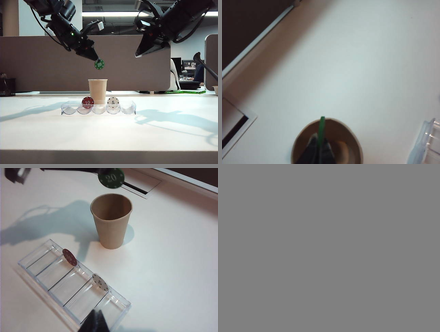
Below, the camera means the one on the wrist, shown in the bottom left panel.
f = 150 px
1. Determine the physical width of the cup at <112, 222>.
~66 mm
2. Please estimate the real-world length of the cup at <112, 222>, taking its longest visible dimension.
~106 mm
